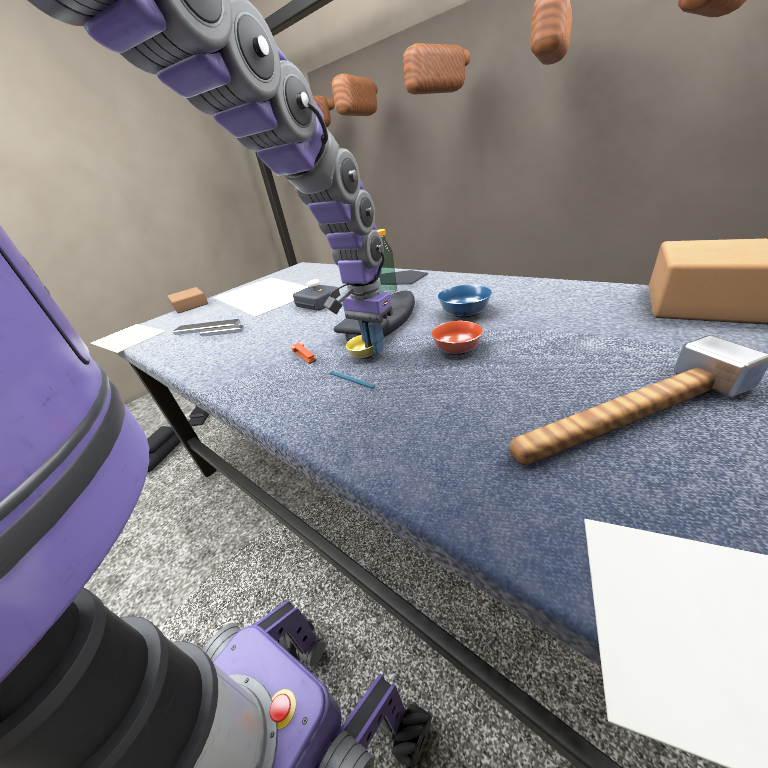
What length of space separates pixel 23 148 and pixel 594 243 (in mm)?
2715

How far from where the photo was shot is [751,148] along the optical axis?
1.034 meters

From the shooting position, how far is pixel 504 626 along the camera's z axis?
919 mm

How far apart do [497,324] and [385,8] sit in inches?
63.90

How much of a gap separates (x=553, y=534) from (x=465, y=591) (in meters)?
0.770

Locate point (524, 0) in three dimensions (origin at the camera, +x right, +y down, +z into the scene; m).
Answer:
(0.492, -1.343, 1.173)

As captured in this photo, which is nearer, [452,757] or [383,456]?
[383,456]

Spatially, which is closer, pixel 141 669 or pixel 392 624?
pixel 141 669

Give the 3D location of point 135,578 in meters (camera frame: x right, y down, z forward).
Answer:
(-0.886, 0.693, 1.194)

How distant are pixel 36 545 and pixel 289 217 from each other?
2744 millimetres

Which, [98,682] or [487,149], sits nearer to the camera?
[98,682]

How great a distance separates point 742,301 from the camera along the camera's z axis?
66.2 centimetres

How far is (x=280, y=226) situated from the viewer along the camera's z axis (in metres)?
2.277

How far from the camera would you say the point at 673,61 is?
104.2cm

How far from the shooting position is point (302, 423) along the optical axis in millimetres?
621

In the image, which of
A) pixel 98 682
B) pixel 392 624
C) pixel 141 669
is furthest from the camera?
pixel 392 624

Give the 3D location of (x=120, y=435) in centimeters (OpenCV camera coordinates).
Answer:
(-18.5, 3.6, 23.5)

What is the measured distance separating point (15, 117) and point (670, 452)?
2783 millimetres

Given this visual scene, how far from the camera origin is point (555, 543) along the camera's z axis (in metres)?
0.374

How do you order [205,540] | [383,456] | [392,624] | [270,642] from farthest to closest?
[205,540], [392,624], [270,642], [383,456]

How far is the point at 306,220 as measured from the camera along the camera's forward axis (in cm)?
241.2

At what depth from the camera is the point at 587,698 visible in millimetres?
780

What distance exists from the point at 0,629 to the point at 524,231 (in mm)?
1817
